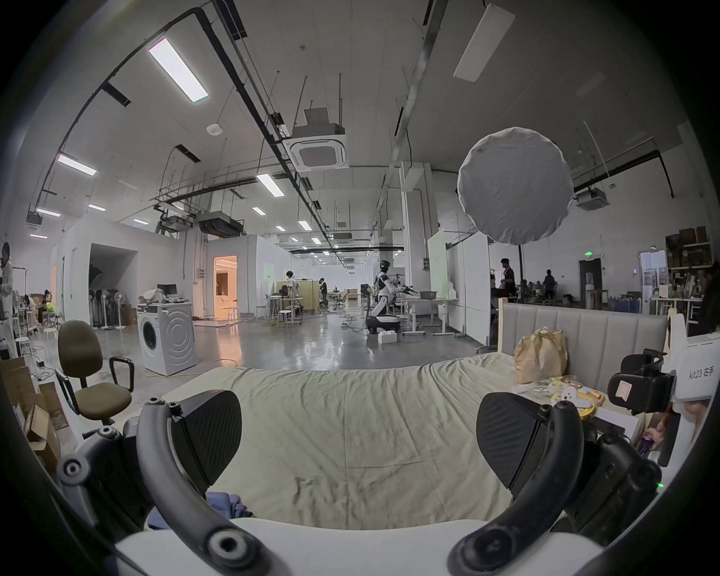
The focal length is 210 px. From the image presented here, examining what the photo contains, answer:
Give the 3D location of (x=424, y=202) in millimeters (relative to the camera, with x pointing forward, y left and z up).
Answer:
(6335, -2083, 2796)

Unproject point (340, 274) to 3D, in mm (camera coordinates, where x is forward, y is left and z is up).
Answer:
(8126, 758, 557)

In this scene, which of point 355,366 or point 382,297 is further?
point 382,297

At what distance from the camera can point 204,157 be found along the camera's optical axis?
15.069 feet

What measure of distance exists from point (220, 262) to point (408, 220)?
6.771 metres

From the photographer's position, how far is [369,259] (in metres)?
8.099

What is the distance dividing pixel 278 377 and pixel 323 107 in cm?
548.1

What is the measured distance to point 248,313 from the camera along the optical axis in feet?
21.956

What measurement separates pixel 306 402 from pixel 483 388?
2.668ft

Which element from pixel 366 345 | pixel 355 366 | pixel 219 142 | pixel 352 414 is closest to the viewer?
pixel 352 414

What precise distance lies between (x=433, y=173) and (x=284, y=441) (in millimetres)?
8260

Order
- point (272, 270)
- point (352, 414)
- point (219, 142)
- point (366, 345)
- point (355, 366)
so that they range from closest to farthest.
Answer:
point (352, 414) < point (355, 366) < point (366, 345) < point (219, 142) < point (272, 270)

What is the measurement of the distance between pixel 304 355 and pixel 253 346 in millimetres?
1207

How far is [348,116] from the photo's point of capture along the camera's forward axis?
13.598 feet

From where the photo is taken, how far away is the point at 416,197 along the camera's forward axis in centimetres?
631.9

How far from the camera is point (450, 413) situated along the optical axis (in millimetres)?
683

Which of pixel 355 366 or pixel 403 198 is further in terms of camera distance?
pixel 403 198

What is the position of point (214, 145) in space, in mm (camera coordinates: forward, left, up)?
(4229, 4153, 4083)

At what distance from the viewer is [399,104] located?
3684 mm

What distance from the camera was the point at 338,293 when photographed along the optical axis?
25.889 ft

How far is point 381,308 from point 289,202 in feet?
18.015

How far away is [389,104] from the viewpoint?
3.737m

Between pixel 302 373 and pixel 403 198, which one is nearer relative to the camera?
pixel 302 373
